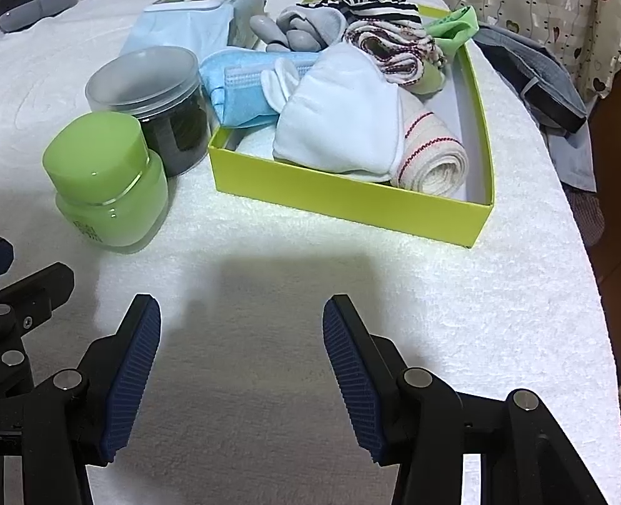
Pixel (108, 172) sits 148 mm from the camera.
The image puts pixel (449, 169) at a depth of 183 mm.
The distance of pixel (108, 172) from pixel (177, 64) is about 89 mm.
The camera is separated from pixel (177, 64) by 194 mm.
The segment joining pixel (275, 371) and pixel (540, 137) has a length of 271 mm.
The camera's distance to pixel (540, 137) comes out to 268 mm.
